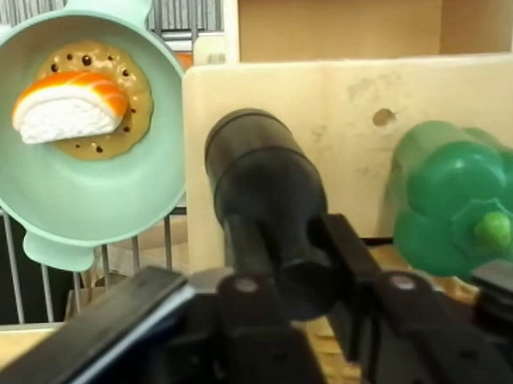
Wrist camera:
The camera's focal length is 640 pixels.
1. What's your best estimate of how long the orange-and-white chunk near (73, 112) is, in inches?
around 2.3 in
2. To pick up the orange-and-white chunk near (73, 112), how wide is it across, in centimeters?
around 3.3 cm
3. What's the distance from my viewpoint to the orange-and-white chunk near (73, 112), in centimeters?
around 31.4 cm
